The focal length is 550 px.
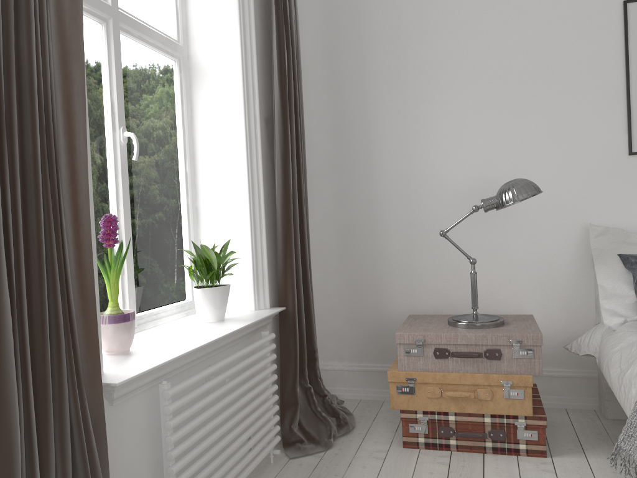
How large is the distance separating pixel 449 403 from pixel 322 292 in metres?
1.15

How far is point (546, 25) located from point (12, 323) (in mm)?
2966

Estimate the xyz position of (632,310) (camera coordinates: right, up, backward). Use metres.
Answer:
(1.43, -0.33, -2.51)

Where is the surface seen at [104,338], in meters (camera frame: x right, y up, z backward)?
(-0.71, -0.33, -1.82)

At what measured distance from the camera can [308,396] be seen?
2842 mm

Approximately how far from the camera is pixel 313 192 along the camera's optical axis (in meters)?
3.44

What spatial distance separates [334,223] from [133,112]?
1.45m

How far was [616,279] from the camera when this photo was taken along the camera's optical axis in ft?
8.63

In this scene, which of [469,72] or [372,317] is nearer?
[469,72]

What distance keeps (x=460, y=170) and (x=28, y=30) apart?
242cm

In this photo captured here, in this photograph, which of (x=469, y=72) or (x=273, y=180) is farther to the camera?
(x=469, y=72)

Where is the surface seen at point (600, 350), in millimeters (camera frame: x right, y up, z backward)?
(1285, -506, -2513)

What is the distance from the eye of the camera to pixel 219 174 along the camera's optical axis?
2.71m

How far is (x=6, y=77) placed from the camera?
1222 mm

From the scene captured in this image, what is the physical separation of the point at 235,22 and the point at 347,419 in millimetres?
2074

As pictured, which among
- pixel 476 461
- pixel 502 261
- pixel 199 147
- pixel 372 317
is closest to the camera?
pixel 476 461

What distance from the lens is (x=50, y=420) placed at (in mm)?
1271

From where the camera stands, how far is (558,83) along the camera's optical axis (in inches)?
119

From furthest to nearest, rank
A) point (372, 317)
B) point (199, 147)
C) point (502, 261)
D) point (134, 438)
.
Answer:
point (372, 317) > point (502, 261) > point (199, 147) > point (134, 438)

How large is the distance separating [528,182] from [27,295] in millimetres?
2127

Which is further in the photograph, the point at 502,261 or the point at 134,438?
the point at 502,261

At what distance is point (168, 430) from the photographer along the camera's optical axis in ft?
5.56

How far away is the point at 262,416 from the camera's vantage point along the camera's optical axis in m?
2.40
